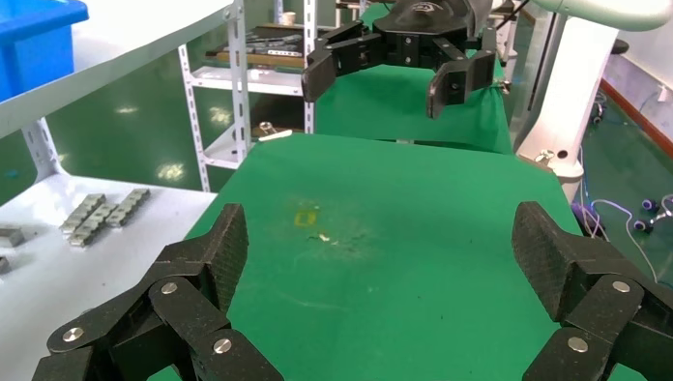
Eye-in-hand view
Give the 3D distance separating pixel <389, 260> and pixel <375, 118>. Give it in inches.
30.3 in
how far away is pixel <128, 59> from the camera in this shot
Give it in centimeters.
42.9 cm
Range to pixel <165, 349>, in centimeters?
10.5 cm
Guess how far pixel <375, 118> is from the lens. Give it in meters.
1.278 m
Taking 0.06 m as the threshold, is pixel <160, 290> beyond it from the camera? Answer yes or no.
Yes
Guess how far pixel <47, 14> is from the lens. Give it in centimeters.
33.2 cm
